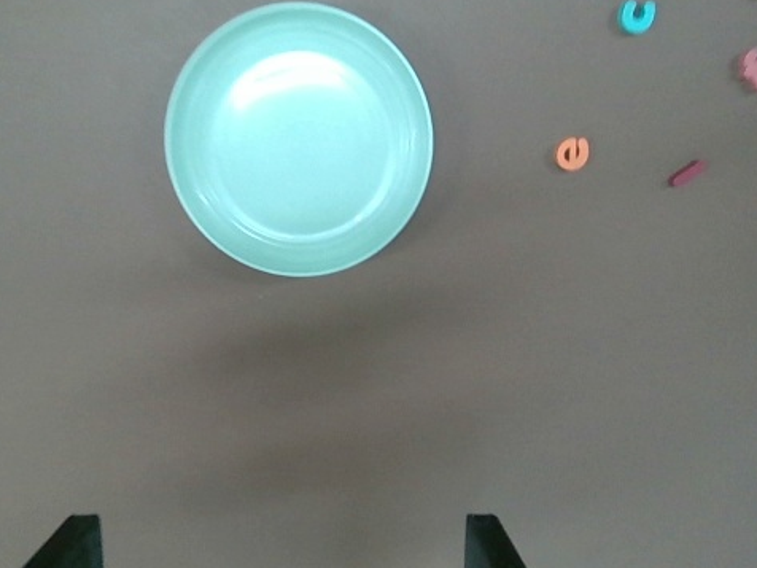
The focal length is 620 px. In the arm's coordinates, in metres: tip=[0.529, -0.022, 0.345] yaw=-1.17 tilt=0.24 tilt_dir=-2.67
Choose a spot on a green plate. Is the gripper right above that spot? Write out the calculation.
Green plate: pixel (299, 124)
Going straight down, the gripper lands at: (303, 232)
Gap right in the picture ≈ -0.001 m
Gap up in the picture ≈ 0.082 m
Picture right, in the arm's axes = (cos(yaw), sin(yaw)) = (cos(-1.17), sin(-1.17)) = (0.390, -0.921)
Picture up, in the arm's axes = (-sin(yaw), cos(yaw)) = (0.921, 0.390)
Move = gap right × picture right + gap up × picture up = -0.001 × (0.390, -0.921) + 0.082 × (0.921, 0.390) = (0.075, 0.033) m
Goal = tip + move = (0.529, -0.022) + (0.075, 0.033) = (0.604, 0.011) m
Distance to move = √(0.075² + 0.033²) = 0.082 m
Lined up (within 0.02 m)? 0.082 ≥ 0.02, so no
